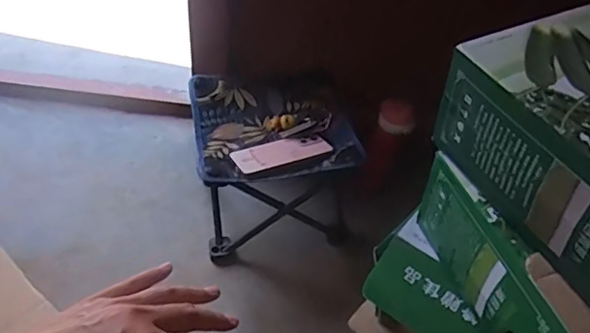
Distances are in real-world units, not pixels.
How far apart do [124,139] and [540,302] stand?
2.974ft

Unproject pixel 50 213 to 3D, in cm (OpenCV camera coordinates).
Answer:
(-47.4, 9.1, 105.8)

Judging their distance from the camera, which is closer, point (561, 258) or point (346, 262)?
point (561, 258)

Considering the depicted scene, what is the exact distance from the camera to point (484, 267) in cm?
60.7

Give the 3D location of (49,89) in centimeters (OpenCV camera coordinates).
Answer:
(-55.9, -17.5, 124.3)

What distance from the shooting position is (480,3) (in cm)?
111.3

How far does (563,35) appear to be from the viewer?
57.5 centimetres

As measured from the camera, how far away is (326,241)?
108.8 cm

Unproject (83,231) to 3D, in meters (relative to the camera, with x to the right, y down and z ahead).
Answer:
(-0.409, 0.126, 1.057)

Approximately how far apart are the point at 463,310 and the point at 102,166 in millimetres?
770

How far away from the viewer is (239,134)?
0.975 m

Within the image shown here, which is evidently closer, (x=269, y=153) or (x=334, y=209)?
(x=269, y=153)

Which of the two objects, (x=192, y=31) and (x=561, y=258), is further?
(x=192, y=31)

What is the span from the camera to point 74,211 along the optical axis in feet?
3.504

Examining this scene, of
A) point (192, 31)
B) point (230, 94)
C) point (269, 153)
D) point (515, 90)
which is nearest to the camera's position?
point (515, 90)

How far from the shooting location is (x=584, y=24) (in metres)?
0.586

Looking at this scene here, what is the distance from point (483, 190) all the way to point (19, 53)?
3.671 feet

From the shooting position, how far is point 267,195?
0.921m

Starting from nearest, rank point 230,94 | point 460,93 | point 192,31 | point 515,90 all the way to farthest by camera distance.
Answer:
point 515,90 < point 460,93 < point 230,94 < point 192,31

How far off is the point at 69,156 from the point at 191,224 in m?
0.300

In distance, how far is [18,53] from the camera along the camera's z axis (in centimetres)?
127.3

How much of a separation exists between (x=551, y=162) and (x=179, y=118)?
0.889 metres

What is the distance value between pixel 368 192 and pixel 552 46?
550 mm
